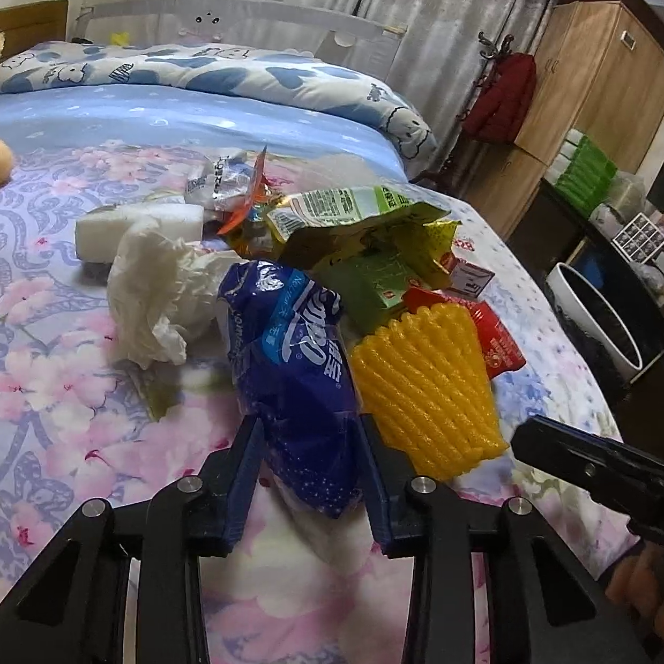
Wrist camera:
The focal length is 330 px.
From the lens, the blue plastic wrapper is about 4.6 in away.
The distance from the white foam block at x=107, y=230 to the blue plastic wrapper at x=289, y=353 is 5.5 in.
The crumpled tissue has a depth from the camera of 5.1 in.
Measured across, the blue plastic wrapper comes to 1.7 in.
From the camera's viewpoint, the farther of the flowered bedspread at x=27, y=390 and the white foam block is the white foam block.
